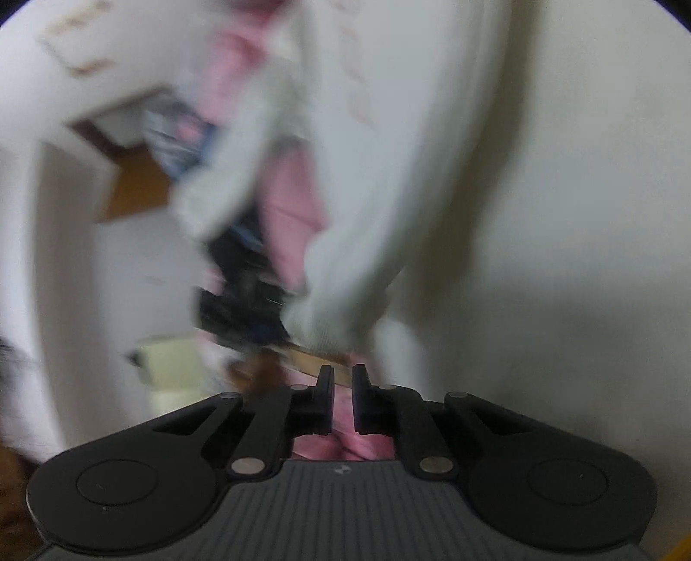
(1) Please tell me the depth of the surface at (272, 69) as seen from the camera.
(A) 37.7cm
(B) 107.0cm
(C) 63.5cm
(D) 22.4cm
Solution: A
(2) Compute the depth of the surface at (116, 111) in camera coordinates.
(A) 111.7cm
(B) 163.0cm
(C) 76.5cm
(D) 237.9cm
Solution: B
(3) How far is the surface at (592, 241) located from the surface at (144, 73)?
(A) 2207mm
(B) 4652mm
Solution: A
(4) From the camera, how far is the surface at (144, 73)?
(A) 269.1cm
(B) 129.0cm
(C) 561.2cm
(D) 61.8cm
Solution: B
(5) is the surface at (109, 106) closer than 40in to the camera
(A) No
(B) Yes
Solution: A
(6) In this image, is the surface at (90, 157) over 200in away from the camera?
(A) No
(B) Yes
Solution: A
